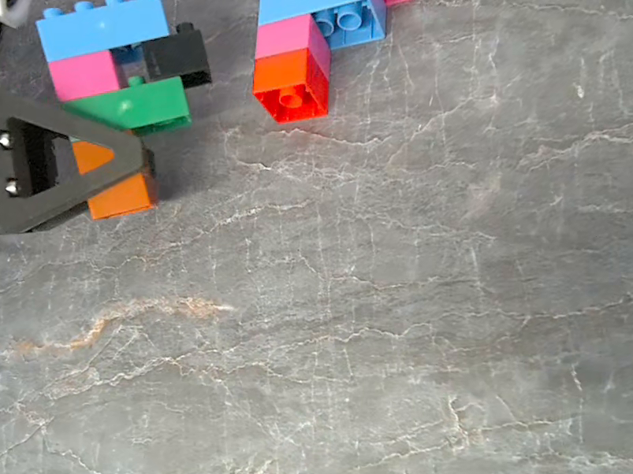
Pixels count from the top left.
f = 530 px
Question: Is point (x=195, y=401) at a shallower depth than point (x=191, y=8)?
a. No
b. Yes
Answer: b. Yes

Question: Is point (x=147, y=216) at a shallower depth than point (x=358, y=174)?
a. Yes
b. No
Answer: b. No

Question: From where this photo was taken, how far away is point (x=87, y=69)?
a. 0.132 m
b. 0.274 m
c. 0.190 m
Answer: b. 0.274 m

